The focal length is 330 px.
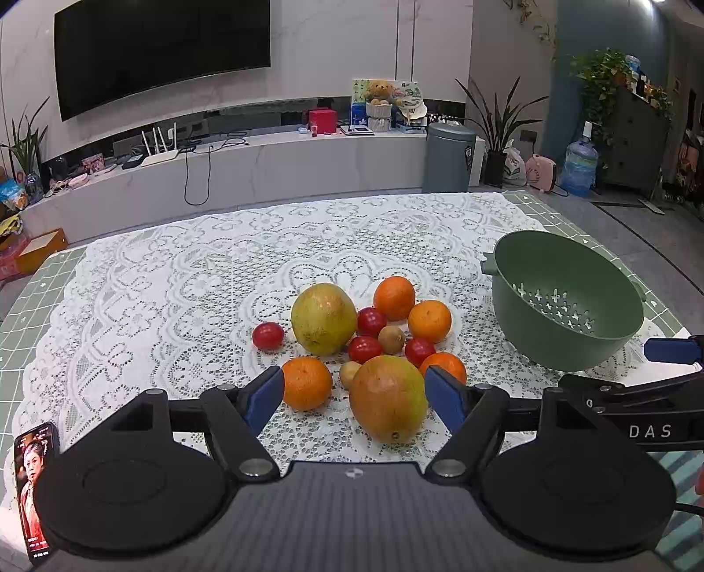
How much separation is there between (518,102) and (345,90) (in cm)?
121.4

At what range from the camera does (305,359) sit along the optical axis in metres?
0.272

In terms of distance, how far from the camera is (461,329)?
351 millimetres

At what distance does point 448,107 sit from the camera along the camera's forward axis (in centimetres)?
174.6

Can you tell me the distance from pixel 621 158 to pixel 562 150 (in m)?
0.584

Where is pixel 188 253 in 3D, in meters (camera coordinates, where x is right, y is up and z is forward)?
(-0.261, 0.064, 0.469)

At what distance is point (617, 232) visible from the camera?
155.0 centimetres

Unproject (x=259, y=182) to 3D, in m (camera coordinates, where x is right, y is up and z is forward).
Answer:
(-0.465, 0.551, 1.511)

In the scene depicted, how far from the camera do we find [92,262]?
45.6cm

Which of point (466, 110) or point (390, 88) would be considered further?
point (466, 110)

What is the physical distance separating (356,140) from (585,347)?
1.524 m

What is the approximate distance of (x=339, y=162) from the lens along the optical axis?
5.127ft

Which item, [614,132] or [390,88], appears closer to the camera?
[390,88]

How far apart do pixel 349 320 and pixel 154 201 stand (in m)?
1.556

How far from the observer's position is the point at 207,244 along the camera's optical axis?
0.488 meters

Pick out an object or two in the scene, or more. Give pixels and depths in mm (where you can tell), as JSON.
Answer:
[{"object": "phone", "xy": [33, 489]}, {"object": "orange", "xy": [307, 383], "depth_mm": 255}, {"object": "empty green colander", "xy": [568, 299], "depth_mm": 380}]

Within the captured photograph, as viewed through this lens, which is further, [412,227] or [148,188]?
[148,188]

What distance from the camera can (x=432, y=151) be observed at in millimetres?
1501
